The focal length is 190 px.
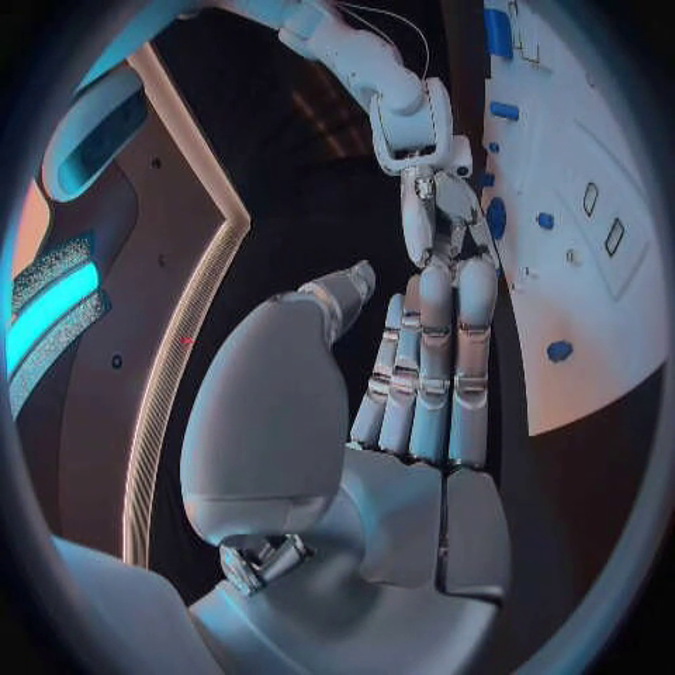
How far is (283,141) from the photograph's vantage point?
43.71 inches

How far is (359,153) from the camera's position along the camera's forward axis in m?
1.081

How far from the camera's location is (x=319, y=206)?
4.188 feet

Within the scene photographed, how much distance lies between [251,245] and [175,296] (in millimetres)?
737

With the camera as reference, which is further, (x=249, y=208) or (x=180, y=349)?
(x=249, y=208)

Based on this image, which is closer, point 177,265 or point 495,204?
point 495,204

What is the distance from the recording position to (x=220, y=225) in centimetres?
146.0

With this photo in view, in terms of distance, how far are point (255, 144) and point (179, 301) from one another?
116.8 cm

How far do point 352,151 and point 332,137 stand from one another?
0.158 meters

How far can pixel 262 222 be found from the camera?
62.73 inches

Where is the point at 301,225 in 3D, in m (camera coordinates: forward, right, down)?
(1.296, -0.294, -0.653)

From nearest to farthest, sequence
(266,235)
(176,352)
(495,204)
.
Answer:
1. (495,204)
2. (176,352)
3. (266,235)

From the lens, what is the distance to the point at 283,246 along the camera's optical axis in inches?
51.17

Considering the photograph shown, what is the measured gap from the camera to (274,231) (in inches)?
56.39

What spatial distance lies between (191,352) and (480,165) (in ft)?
5.786

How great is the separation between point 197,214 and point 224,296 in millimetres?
674

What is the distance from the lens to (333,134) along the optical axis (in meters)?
1.018

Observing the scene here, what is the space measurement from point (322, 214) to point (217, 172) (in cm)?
116.2

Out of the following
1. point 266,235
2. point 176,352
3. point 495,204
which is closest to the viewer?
point 495,204

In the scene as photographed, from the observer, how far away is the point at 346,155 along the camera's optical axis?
1.112 metres

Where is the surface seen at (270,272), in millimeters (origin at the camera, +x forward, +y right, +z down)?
(1257, -497, -364)

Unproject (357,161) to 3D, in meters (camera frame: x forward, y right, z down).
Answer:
(1.121, 0.111, -0.983)
